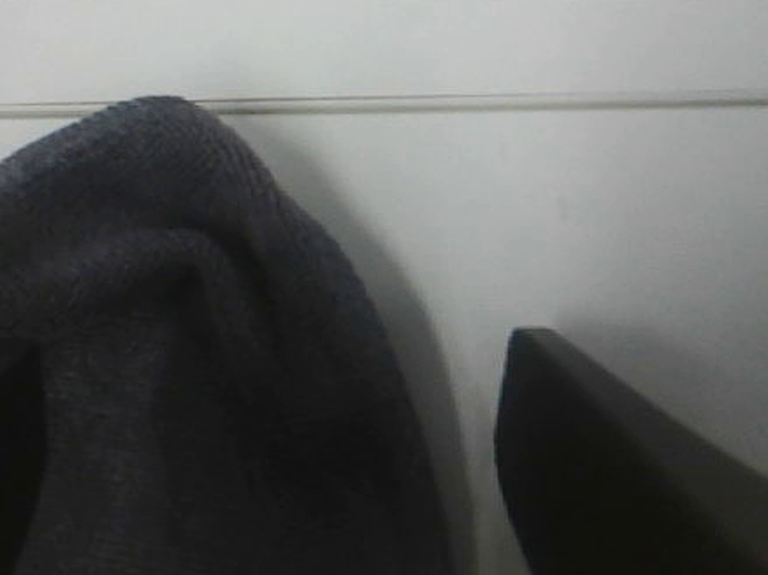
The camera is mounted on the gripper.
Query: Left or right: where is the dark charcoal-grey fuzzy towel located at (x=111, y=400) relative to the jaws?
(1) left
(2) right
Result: 1
